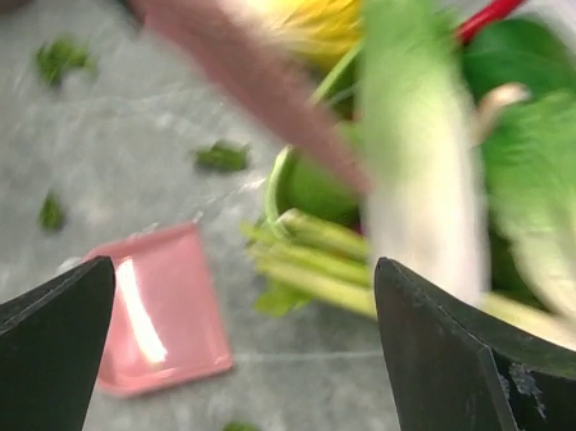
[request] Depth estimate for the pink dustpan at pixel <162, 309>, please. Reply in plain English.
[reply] Looks like 47.7 cm.
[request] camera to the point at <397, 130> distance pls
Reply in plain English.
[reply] 35.8 cm or so.
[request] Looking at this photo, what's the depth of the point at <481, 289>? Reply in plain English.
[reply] Its depth is about 31.2 cm.
